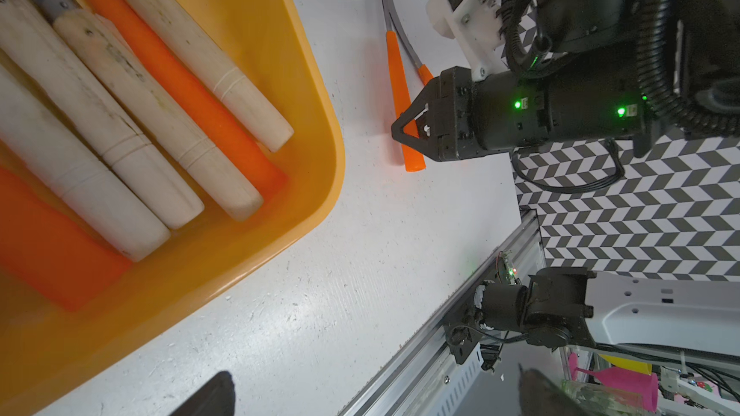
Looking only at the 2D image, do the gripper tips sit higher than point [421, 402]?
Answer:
yes
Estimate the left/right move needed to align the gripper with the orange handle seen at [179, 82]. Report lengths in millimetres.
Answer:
104 mm left
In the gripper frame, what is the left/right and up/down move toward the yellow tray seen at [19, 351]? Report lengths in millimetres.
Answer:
155 mm left and 26 mm down
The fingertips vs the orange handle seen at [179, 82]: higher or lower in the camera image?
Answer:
lower
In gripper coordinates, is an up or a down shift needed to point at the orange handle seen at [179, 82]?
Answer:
up
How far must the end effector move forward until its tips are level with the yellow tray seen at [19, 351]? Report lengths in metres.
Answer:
0.029 m
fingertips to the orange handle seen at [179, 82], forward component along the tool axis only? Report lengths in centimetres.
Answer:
12.3 cm
